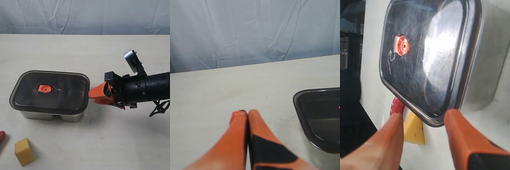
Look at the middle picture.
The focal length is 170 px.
Query: From the camera's viewpoint, is the lunch box located at [325, 159] closer in than point [212, 130]? Write 1 for yes and 0 for no.
Result: 1
Query: What depth does the camera see point [273, 129] at?
Result: Approximately 383 millimeters.
Query: Tell me the distance from the viewpoint to point [230, 134].
Result: Roughly 85 millimeters.
Query: How distant is point [212, 130] from the lunch box located at [325, 159]?
Result: About 234 millimeters apart.
Query: Tell me if point [202, 33] is nearer to the camera than 1100 millimeters. Write 1 for yes and 0 for no.
Result: 1
